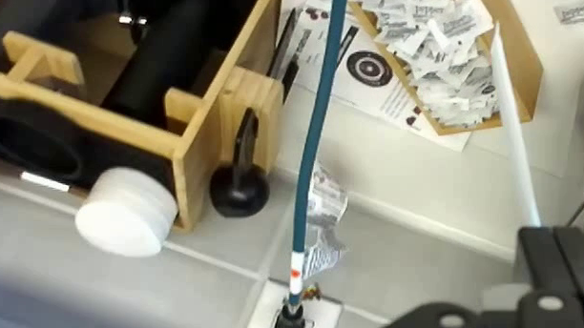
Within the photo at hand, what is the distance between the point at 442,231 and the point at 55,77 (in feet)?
1.14

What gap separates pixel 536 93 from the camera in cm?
55.8

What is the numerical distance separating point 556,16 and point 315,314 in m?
0.32

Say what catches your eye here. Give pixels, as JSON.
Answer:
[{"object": "thin white utensil", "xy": [510, 107]}, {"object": "teal cable", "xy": [324, 89]}]

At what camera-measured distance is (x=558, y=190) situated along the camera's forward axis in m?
0.67

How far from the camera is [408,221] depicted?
0.65 metres

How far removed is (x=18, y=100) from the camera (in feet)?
1.75

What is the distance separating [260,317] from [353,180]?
6.11 inches

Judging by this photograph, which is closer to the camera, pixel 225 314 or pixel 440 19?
pixel 440 19

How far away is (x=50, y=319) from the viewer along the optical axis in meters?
0.58

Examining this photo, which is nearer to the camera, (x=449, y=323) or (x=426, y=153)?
(x=449, y=323)

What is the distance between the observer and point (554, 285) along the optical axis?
129 millimetres

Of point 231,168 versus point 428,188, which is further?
point 428,188

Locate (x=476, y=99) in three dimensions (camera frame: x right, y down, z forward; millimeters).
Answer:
(145, -51, 539)

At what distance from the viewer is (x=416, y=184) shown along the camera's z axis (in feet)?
2.18

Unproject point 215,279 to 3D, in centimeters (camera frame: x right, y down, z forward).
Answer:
(-6.3, 9.9, 61.1)

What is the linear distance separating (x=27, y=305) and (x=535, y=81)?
445mm

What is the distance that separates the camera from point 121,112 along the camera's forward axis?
0.57 meters
